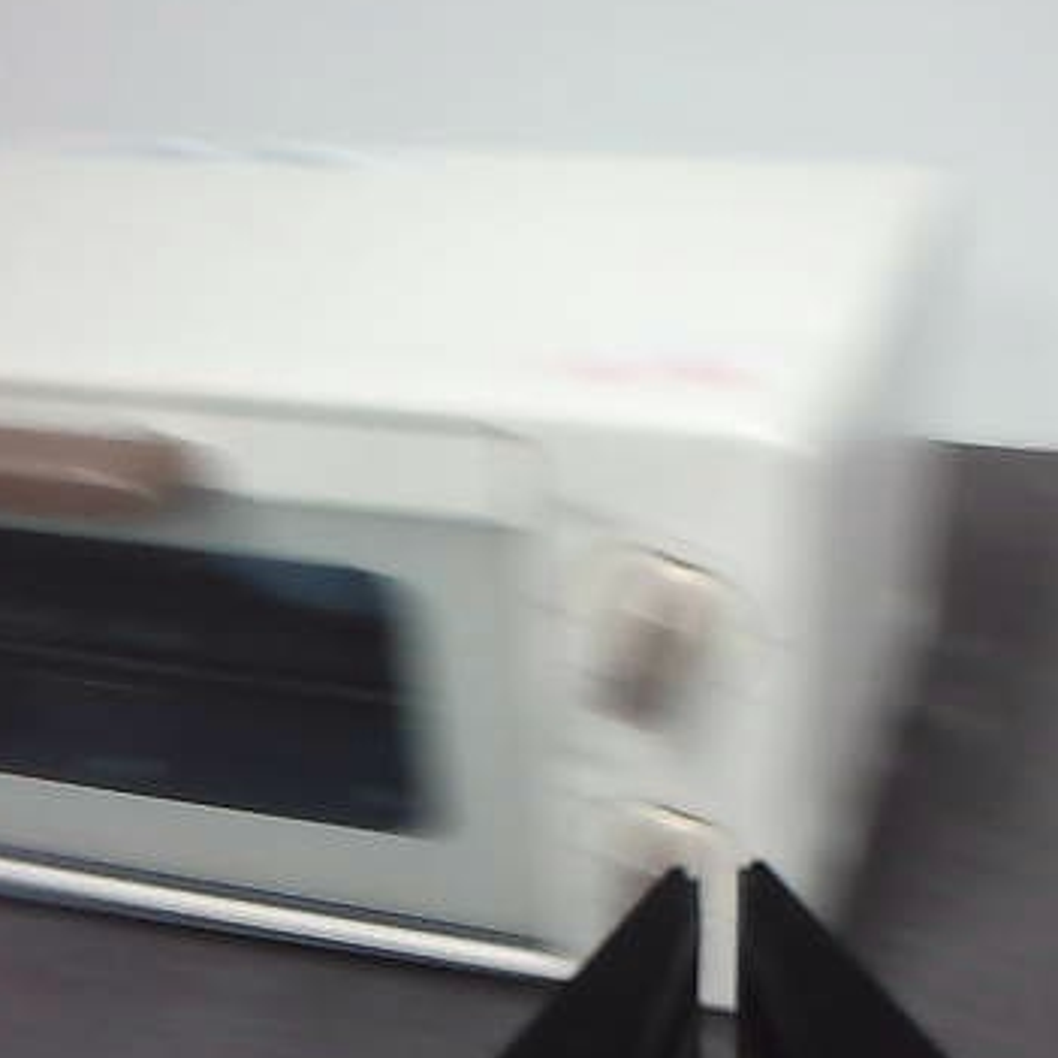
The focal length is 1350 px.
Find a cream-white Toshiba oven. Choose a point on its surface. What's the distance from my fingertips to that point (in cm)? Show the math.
Where the fingertips would meet: at (722, 906), depth: about 12.3 cm
Cream-white Toshiba oven: at (381, 553), depth: about 32.0 cm
Ahead = object depth - fingertip depth = 32.0 - 12.3 = 19.7 cm
Right of the fingertips: about -7.9 cm
Down from the fingertips: about -3.6 cm
Distance = sqrt(ahead^2 + right^2 + down^2) = sqrt(19.7^2 + (-7.9)^2 + (-3.6)^2) = 21.5 cm
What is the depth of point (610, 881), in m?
0.353
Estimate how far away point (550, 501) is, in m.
0.297
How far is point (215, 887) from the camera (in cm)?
40.8
